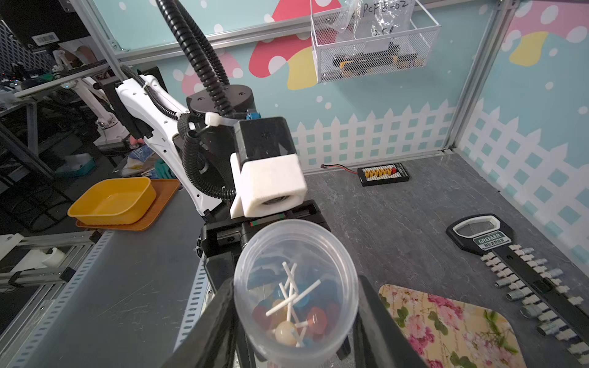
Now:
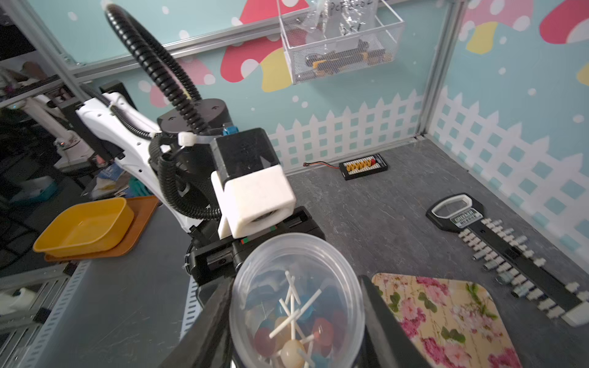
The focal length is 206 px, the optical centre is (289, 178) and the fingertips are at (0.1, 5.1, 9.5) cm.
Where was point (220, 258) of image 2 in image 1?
[229, 236]
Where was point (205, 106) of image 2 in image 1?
[232, 91]
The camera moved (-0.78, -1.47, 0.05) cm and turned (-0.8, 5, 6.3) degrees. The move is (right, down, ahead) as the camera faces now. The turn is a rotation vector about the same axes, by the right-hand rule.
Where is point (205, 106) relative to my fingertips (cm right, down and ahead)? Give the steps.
Same point in image 1: (232, 91)
Lens distortion: small, but non-square pixels can throw off triangulation
Estimated depth ≈ 19.6 cm
Right of the camera ≈ -8.1 cm
Down from the camera ≈ -6.4 cm
From the fingertips = (right, down, depth) − fingertips = (-8.1, -6.4, 19.6) − (0.1, 5.1, 9.5) = (-8.2, -11.5, 10.1) cm
Is that point where the fingertips would close? no
